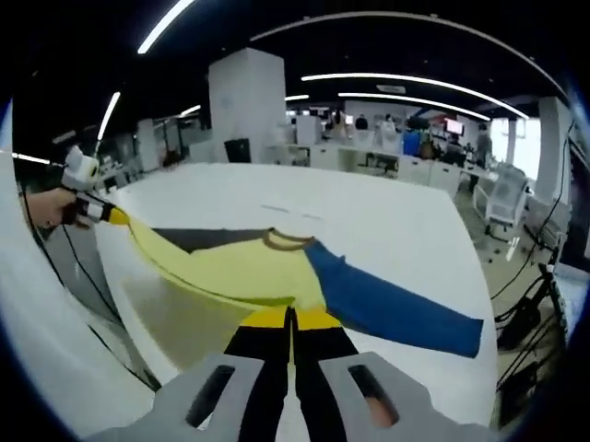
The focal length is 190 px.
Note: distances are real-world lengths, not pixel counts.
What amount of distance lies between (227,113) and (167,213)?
2954mm

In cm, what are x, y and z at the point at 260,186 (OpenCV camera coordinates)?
(-15.0, -16.9, 91.5)

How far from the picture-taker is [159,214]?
699mm

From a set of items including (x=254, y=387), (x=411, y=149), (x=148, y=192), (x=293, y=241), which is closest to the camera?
(x=254, y=387)

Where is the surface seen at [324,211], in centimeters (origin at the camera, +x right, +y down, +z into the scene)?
(10.5, -3.4, 63.5)

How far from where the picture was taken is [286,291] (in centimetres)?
34.0

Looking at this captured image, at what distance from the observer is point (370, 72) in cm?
346.0

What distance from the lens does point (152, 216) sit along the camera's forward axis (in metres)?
0.677

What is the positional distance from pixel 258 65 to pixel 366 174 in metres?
2.930

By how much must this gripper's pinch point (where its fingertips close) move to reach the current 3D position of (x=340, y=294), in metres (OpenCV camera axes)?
(0.074, 0.073, 0.194)

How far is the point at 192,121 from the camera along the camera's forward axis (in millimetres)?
4934

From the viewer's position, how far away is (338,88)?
5.006m

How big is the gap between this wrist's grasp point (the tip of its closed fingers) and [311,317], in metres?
0.032

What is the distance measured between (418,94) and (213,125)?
5.969m

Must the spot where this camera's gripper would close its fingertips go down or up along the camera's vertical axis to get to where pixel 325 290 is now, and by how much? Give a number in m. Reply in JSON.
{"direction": "down", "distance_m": 0.068}

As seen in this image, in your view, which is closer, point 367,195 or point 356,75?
point 367,195

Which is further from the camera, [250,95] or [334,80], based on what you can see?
[334,80]

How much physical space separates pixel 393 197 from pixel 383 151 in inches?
66.77

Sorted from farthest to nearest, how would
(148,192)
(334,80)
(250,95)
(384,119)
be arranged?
(384,119), (334,80), (250,95), (148,192)

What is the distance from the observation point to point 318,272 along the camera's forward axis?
378 millimetres

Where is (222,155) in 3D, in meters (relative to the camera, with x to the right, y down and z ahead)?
(-0.875, -0.843, 2.265)

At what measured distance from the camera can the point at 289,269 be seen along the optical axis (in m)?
0.393

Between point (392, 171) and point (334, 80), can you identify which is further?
point (334, 80)

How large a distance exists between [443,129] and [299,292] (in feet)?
17.474

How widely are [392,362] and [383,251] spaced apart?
10.77 inches

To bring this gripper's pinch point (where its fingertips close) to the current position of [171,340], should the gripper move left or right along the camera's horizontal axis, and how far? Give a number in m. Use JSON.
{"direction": "left", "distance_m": 0.209}

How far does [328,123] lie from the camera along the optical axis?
4716 mm
